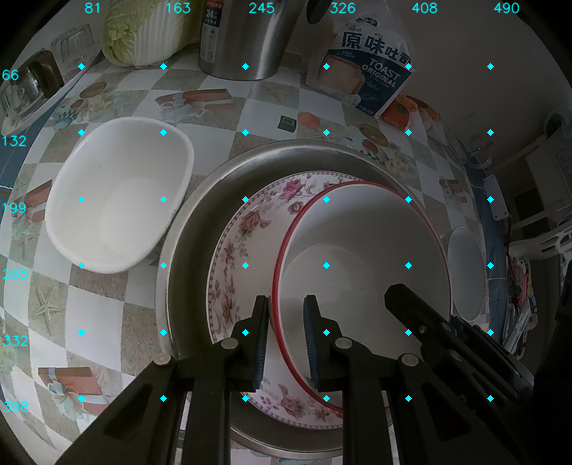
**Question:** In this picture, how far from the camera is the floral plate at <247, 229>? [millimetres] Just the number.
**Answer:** 133

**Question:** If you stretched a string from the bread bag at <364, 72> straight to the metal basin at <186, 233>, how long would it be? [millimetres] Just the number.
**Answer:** 292

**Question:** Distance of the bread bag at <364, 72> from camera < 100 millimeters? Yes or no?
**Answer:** no

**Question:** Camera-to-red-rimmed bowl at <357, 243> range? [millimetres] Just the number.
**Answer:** 144

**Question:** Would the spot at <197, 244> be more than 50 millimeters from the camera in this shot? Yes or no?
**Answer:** yes

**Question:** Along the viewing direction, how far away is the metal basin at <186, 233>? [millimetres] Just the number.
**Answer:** 112

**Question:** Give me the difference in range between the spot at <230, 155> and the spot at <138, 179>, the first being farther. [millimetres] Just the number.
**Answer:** 34

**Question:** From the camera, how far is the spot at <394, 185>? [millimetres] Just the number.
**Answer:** 173

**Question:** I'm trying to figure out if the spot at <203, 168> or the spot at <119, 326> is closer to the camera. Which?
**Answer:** spot at <119, 326>

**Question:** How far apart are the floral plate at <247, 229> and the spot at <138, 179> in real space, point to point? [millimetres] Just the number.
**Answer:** 125

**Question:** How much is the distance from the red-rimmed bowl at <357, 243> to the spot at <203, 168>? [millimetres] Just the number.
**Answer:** 149

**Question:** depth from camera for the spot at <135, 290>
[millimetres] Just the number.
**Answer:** 143

